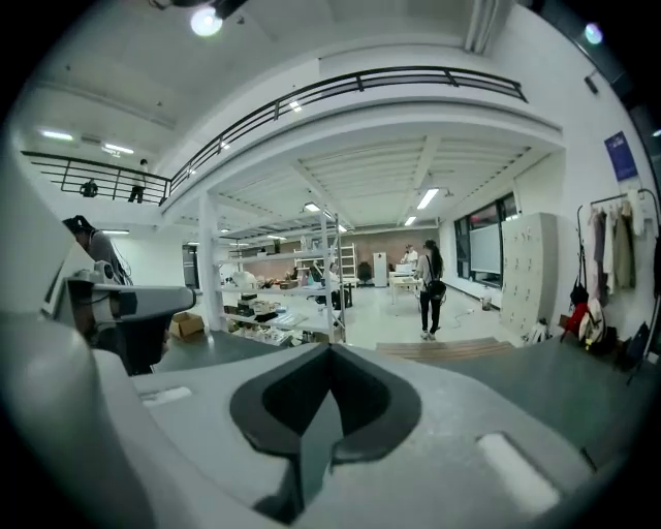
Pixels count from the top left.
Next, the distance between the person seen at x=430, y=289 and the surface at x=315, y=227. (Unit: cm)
195 cm
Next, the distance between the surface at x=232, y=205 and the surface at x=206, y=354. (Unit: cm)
296 cm
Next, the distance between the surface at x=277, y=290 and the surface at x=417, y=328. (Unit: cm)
259 cm
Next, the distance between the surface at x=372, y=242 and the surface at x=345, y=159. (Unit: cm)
380 cm
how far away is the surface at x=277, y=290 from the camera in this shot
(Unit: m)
1.82 m
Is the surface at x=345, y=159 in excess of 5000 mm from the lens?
no
